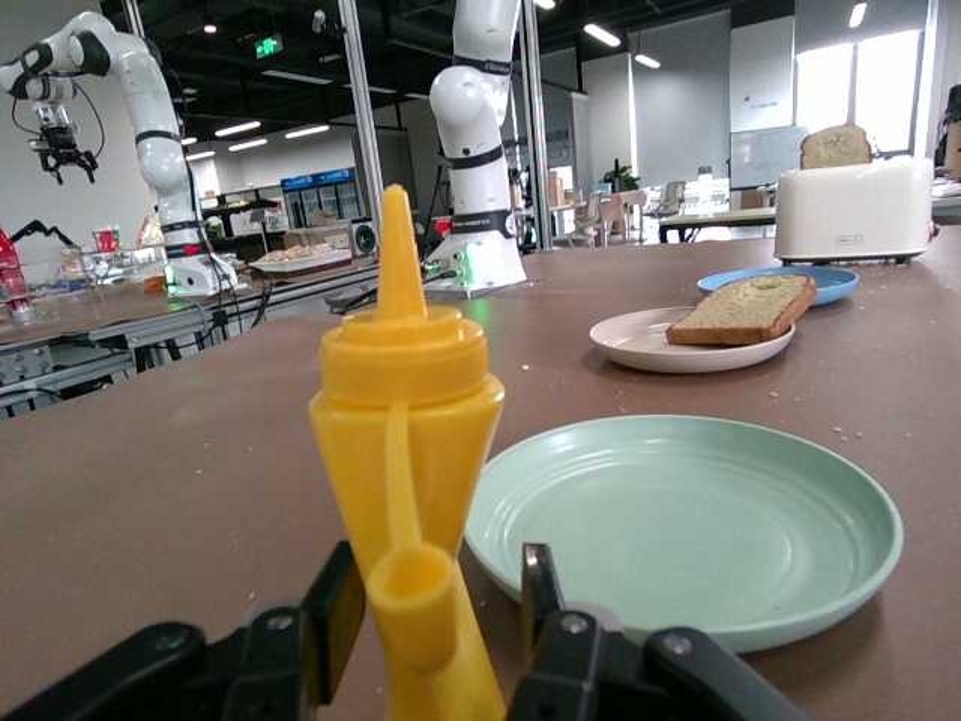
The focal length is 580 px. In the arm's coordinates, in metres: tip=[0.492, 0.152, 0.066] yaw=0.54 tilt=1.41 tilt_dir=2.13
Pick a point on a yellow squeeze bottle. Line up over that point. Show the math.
Yellow squeeze bottle: at (406, 412)
Going straight down, the gripper lands: below the image
Error right in the image ≈ 0.003 m
Error up in the image ≈ -0.039 m, after correcting for the viewing angle (in raw pixels, the point is above the landing spot)
Image right, in the arm's axes = (cos(yaw), sin(yaw)) = (cos(0.54), sin(0.54)) = (0.858, 0.514)
Image up, in the arm's axes = (-sin(yaw), cos(yaw)) = (-0.514, 0.858)
Move = error right × image right + error up × image up = 0.003 × (0.858, 0.514) + (-0.039) × (-0.514, 0.858) = (0.023, -0.032) m
New position = tip + move = (0.492, 0.152) + (0.023, -0.032) = (0.515, 0.120) m
Distance to move = √(0.023² + (-0.032)²) = 0.039 m
Already lined up (within 0.02 m)? 0.039 ≥ 0.02, so no
